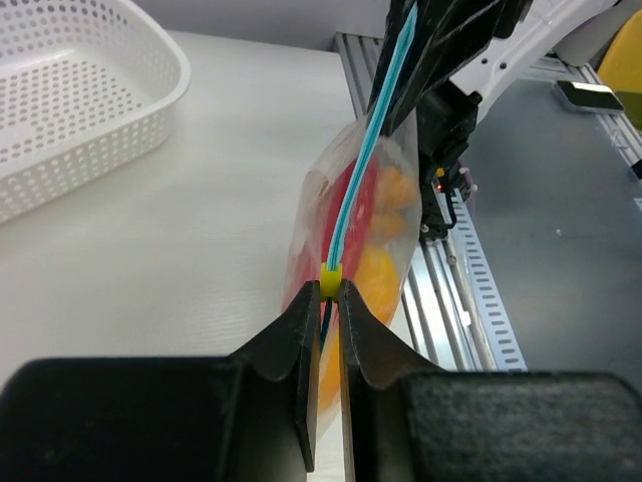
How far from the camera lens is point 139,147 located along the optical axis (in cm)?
42.5

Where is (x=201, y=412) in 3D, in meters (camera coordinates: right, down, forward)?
(-0.010, 0.014, 0.032)

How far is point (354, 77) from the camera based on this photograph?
0.62m

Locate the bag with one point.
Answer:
(373, 226)

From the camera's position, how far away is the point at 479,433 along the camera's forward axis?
0.099 ft

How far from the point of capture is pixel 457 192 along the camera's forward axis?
0.55 meters

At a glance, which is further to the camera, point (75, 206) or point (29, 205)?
point (75, 206)

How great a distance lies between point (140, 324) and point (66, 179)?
6.32 inches

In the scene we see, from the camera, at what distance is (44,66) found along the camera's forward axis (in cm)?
47.6

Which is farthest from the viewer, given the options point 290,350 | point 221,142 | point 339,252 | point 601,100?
point 601,100

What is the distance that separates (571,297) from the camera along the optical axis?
19.87 inches

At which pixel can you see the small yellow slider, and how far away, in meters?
(331, 280), 0.141 meters

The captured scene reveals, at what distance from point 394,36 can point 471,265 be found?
0.39 metres

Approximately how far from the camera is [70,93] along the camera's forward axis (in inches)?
18.31

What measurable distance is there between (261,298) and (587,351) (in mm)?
396

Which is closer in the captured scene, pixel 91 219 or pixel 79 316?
pixel 79 316

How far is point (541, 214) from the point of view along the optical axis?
56.9 cm

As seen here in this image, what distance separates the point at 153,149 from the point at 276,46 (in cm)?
28.3

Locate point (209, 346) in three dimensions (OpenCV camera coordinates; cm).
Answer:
(-10.9, 9.8, 36.6)
